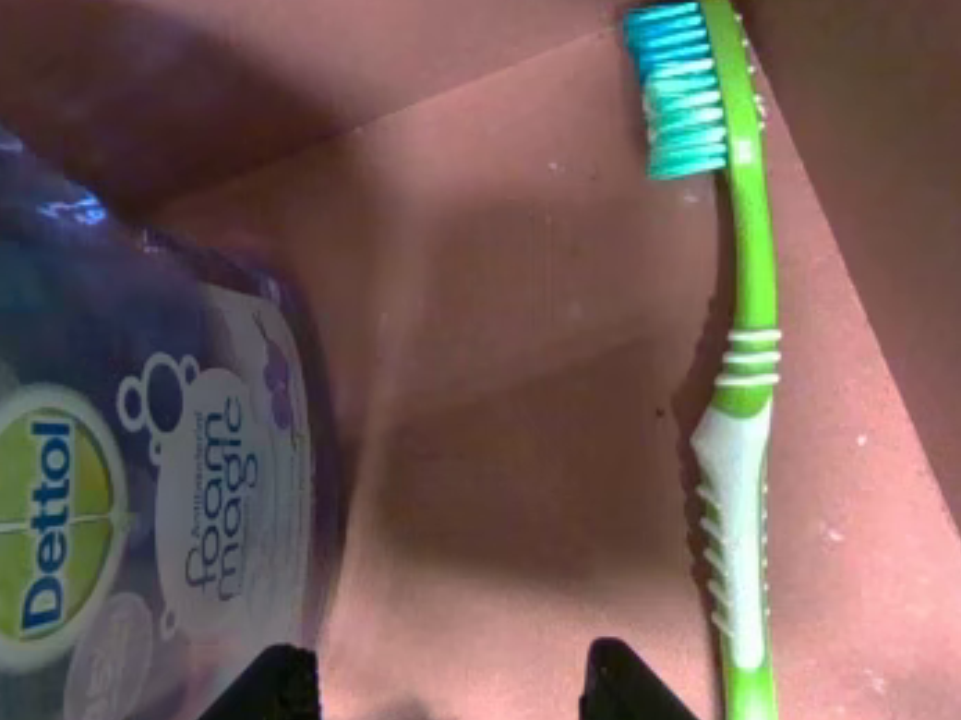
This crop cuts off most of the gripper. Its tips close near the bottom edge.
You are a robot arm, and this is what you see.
(1) Is the green toothbrush at pixel (740, 355) located at the right of the gripper, in this picture? Yes or no?
Solution: Yes
(2) What is the projected distance from the fingertips to the green toothbrush at pixel (740, 355) along the approach direction, in centimetres? A rough figure will do.
Solution: 6
(3) image from the wrist: is it up or down to get on the green toothbrush at pixel (740, 355)
Solution: up
